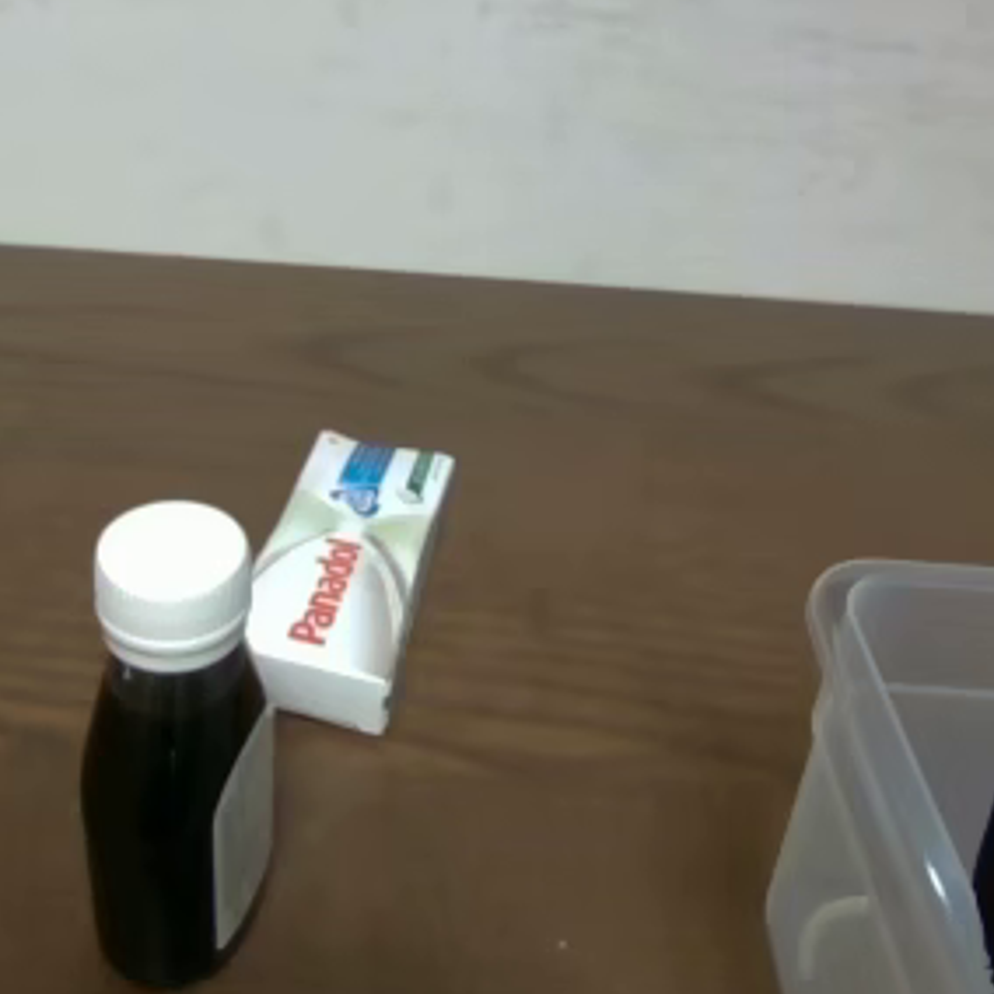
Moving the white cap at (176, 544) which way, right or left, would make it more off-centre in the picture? left
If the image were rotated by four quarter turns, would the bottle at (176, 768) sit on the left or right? left
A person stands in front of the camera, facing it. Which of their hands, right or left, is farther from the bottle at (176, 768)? left
